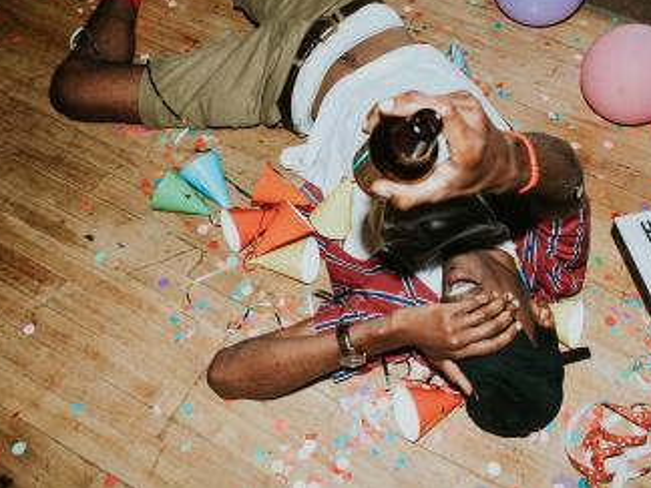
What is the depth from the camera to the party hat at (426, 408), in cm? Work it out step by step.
Edges: (389, 401), (463, 401)
Physical size across the line of sight ~ 23.3 cm
Size in pixels = 463 - 389 = 74 px
Focal length ~ 590 px
Distance from the camera = focal length * physical size / size in pixels = 590 * 23.3 / 74 = 185.8 cm
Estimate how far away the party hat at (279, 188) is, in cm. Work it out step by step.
Edges: (250, 196), (309, 200)
Physical size across the line of sight ~ 22.3 cm
Size in pixels = sqrt((309 - 250)**2 + (200 - 196)**2) = 59 px
Distance from the camera = focal length * physical size / size in pixels = 590 * 22.3 / 59 = 223.0 cm
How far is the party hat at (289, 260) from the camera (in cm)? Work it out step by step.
Edges: (249, 262), (315, 237)
Physical size across the line of sight ~ 25.8 cm
Size in pixels = sqrt((315 - 249)**2 + (262 - 237)**2) = 71 px
Distance from the camera = focal length * physical size / size in pixels = 590 * 25.8 / 71 = 214.4 cm
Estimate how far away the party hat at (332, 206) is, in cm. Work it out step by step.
Edges: (343, 180), (343, 239)
Physical size across the line of sight ~ 19.4 cm
Size in pixels = 239 - 180 = 59 px
Distance from the camera = focal length * physical size / size in pixels = 590 * 19.4 / 59 = 194.0 cm
